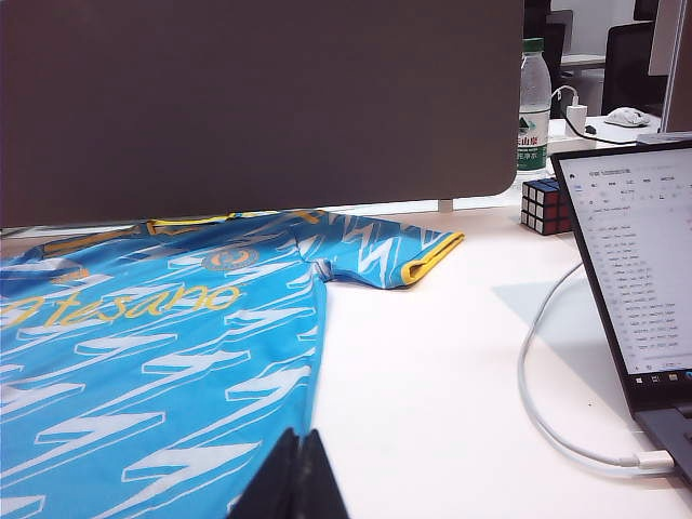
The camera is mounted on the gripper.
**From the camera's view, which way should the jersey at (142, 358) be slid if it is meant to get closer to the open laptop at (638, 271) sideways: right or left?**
right

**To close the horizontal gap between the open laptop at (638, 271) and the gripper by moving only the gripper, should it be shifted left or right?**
right

